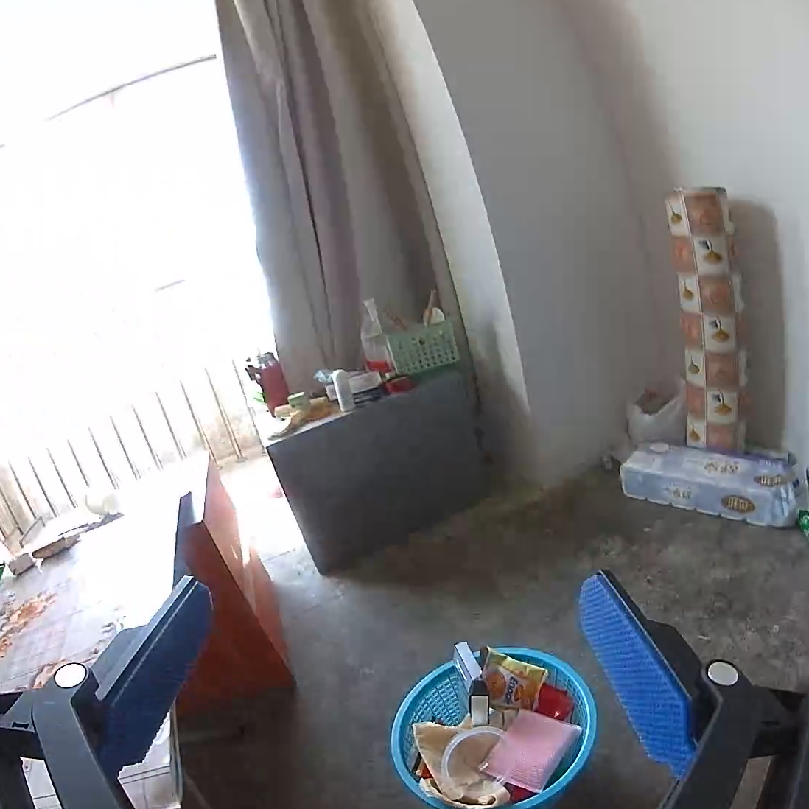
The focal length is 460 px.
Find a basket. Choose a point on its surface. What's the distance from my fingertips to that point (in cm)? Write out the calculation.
Where the fingertips would meet: at (396, 579), depth ≈ 12.9 cm
Basket: at (424, 348), depth ≈ 123.3 cm
Forward = object depth - fingertip depth = 123.3 - 12.9 = 110.4 cm
Right of the fingertips ≈ 8.6 cm
Down from the fingertips ≈ -33.2 cm
Total distance = √(forward² + right² + down²) = √(110.4² + 8.6² + (-33.2)²) = 115.6 cm
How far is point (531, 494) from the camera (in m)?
1.320
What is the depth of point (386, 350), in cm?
127.9
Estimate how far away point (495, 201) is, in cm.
101.3
